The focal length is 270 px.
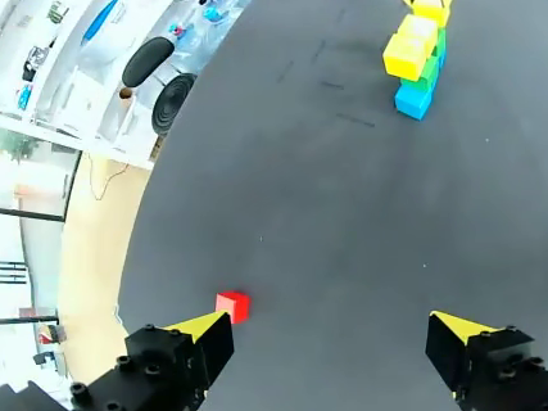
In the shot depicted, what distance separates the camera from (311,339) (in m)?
0.28

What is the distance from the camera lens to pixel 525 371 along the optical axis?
38 mm

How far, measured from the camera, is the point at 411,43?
0.596 ft

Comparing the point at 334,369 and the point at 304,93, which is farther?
the point at 304,93

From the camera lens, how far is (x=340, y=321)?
0.26m

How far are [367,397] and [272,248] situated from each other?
20.9cm

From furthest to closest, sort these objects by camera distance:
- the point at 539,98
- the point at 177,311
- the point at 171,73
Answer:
the point at 171,73 > the point at 177,311 > the point at 539,98

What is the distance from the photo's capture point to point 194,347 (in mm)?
77

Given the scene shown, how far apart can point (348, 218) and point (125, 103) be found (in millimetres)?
1524

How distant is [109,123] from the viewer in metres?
1.34

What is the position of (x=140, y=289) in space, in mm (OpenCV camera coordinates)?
(-250, 146, 434)

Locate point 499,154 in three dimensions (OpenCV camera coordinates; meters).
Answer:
(0.229, -0.057, 0.203)

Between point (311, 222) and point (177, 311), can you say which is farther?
point (177, 311)

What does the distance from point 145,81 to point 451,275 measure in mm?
1607

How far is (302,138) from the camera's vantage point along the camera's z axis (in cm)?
31.8

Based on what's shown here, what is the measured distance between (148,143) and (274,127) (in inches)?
55.49

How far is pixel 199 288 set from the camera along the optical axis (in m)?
0.36

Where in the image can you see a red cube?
[232, 307]
